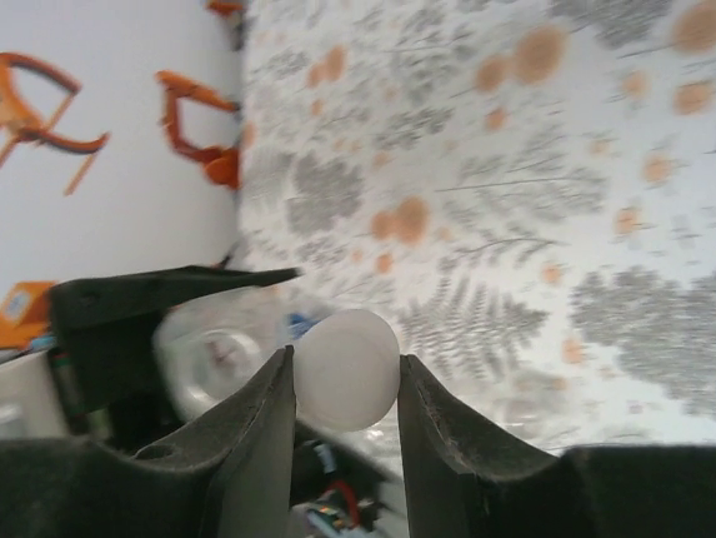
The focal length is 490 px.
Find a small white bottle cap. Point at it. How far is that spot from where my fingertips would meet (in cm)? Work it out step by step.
Where the fingertips would meet: pixel (349, 361), depth ≈ 14.9 cm
Small white bottle cap: pixel (348, 355), depth ≈ 13.9 cm
Ahead = object depth - fingertip depth = 13.9 - 14.9 = -1.0 cm
Right of the fingertips ≈ 0.0 cm
Down from the fingertips ≈ -0.3 cm
Total distance = √(ahead² + right² + down²) = √((-1.0)² + 0.0² + (-0.3)²) = 1.0 cm
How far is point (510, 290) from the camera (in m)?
0.389
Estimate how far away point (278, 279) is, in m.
0.278
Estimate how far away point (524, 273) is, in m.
0.379
